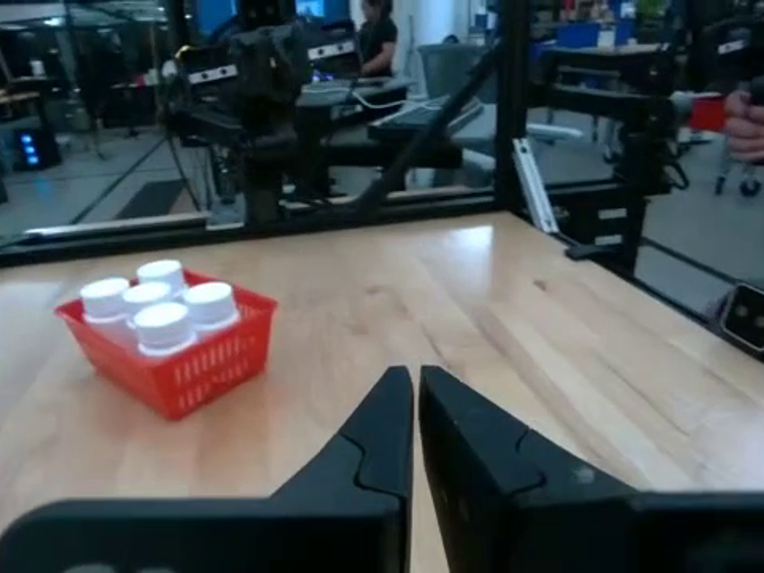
1. Based on this photo, what's the distance between the smooth round cap located at (161, 271) and the pill bottle located at (164, 333)?
Around 9.4 cm
2. How wide does the hand have to open to take the pill bottle located at (164, 333)?
Around 3.7 cm
3. depth check: the pill bottle located at (164, 333) vs the smooth round cap located at (161, 271), which is farther
The smooth round cap
